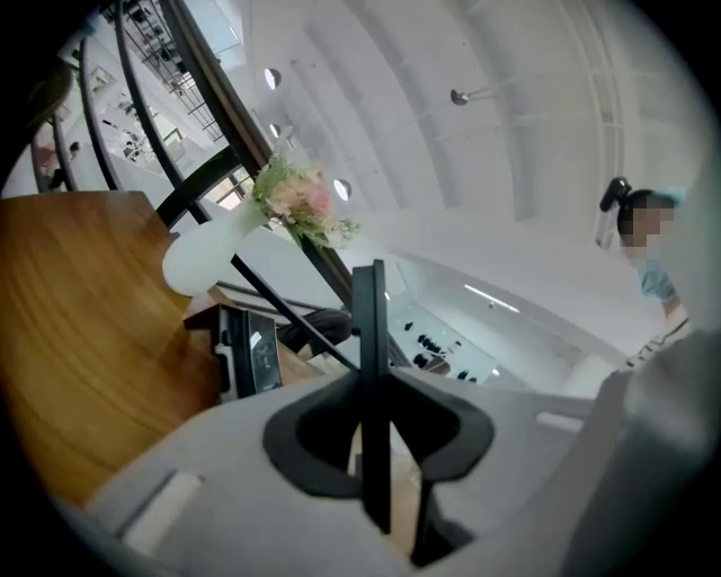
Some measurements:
Q1. How do pixel (416, 175) and the flat black telephone handset at (234, 352) compare, which is closer to the camera? Return JSON.
A1. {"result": "flat black telephone handset at (234, 352)"}

Q2. In this photo, does pixel (397, 310) lie less than 300 cm from the point the shot was taken from? Return JSON.
A2. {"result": false}

Q3. Need depth of pixel (344, 272) from the camera. (in centimeters) Return JSON.
A3. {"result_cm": 61}

